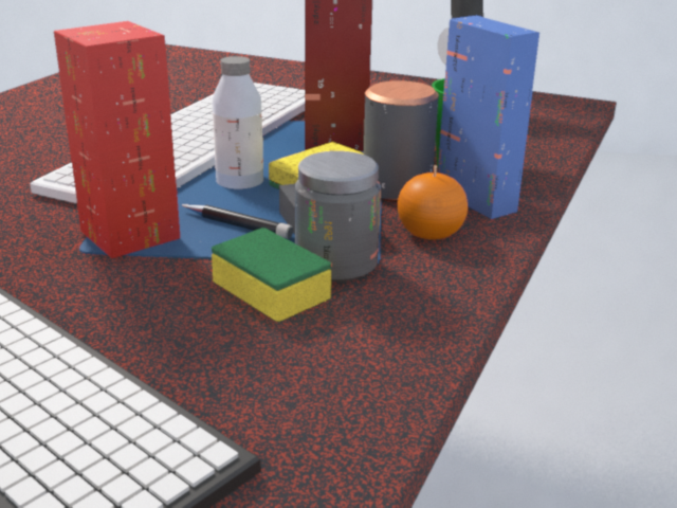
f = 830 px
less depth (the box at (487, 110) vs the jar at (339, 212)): The jar.
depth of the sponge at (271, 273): 66.1 cm.
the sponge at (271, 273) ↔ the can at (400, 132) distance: 24.7 cm.
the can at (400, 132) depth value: 83.3 cm.
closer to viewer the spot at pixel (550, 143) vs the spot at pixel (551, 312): The spot at pixel (550, 143).
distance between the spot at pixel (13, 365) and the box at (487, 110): 48.8 cm.
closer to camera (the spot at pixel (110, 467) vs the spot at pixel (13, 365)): The spot at pixel (110, 467).
